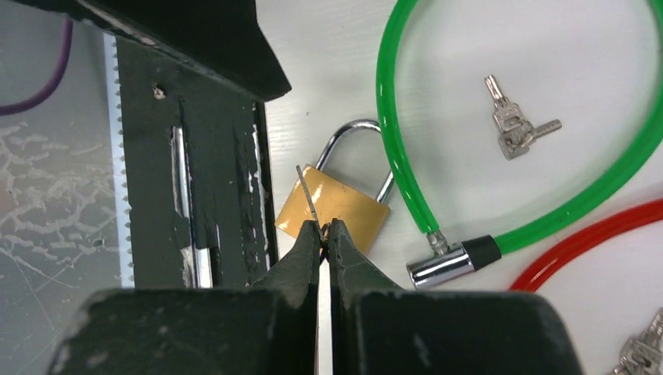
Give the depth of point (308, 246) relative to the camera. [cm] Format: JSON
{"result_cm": 10.8}

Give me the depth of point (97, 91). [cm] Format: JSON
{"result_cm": 28.3}

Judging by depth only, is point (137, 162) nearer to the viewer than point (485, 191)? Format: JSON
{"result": false}

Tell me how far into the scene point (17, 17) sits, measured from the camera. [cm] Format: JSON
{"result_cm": 30.1}

